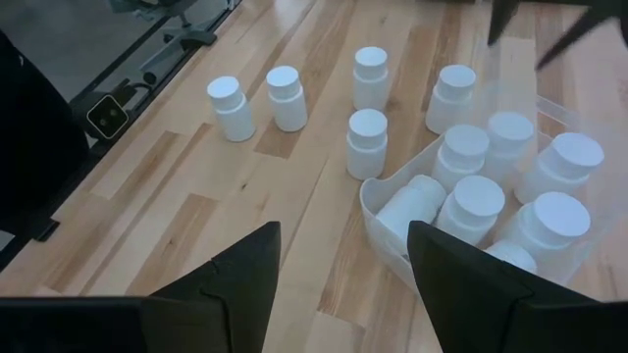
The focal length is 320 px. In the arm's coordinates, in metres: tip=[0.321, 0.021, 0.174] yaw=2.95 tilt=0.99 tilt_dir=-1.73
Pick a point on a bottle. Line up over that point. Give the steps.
Bottle: at (287, 96)
Spot straight below the gripper: (341, 336)
Gap right in the picture: about -0.050 m
Gap up in the picture: about 0.231 m
Picture right, in the arm's axes = (cos(yaw), sin(yaw)) = (cos(2.95), sin(2.95)) = (-0.982, 0.190)
Picture up, in the arm's axes = (-sin(yaw), cos(yaw)) = (-0.190, -0.982)
Move = gap right * picture right + gap up * picture up = -0.050 * (-0.982, 0.190) + 0.231 * (-0.190, -0.982) = (0.005, -0.236) m
Target = tip + move = (0.321, 0.021) + (0.005, -0.236) = (0.326, -0.215) m
Length of the move = sqrt(0.005^2 + (-0.236)^2) = 0.236 m
Lined up before moving (within 0.02 m)? 0.236 >= 0.02, so no
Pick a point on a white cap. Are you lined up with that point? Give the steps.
White cap: at (371, 57)
Spot straight below the gripper: (341, 336)
Gap right in the picture: about 0.045 m
Gap up in the picture: about 0.267 m
Picture right, in the arm's axes = (cos(yaw), sin(yaw)) = (cos(2.95), sin(2.95)) = (-0.982, 0.190)
Picture up, in the arm's axes = (-sin(yaw), cos(yaw)) = (-0.190, -0.982)
Move = gap right * picture right + gap up * picture up = 0.045 * (-0.982, 0.190) + 0.267 * (-0.190, -0.982) = (-0.095, -0.254) m
Target = tip + move = (0.321, 0.021) + (-0.095, -0.254) = (0.226, -0.233) m
Length of the move = sqrt((-0.095)^2 + (-0.254)^2) = 0.271 m
Lined up (within 0.02 m)? 0.271 >= 0.02, so no
